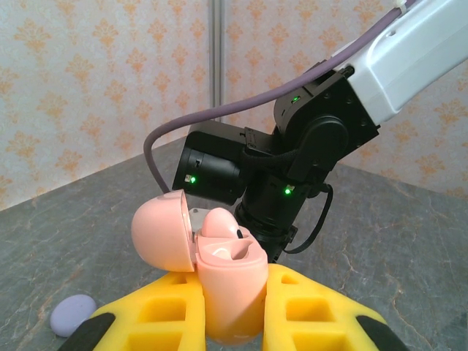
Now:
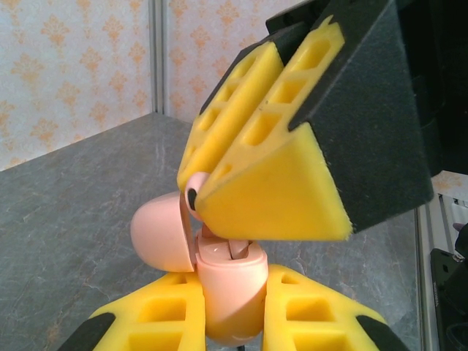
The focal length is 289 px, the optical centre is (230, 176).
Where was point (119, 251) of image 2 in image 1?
hidden
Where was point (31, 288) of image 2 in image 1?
[119, 259]
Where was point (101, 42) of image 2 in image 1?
[170, 67]
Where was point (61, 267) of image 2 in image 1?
hidden
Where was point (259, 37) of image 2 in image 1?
[307, 53]
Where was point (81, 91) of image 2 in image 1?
[153, 108]
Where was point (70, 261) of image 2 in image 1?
hidden
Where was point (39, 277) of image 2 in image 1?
[124, 251]
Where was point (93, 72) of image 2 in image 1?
[163, 92]
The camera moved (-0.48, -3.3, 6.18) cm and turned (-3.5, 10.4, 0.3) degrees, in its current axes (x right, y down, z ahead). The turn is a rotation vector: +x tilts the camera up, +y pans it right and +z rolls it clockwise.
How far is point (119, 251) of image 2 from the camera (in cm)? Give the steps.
Same point in image 1: hidden, so can't triangulate
Depth ≈ 40.2 cm
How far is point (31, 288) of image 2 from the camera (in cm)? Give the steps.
Same point in image 1: (119, 259)
Lens distortion: small
With the camera's turn undone = (119, 259) rotated by (3.5, -10.4, -0.3) degrees = (56, 248)
Disparity in y = 248 − 288 = -40 px
Pixels from centre = 248 − 176 = 72 px
Depth = (focal length × move down − pixels from centre × move ahead) / disparity = (289 × (-3.3) − 72 × 6.18) / (-40) = (-953.7 − 444.96) / (-40) = -1398.66 / (-40) = 35.0 cm
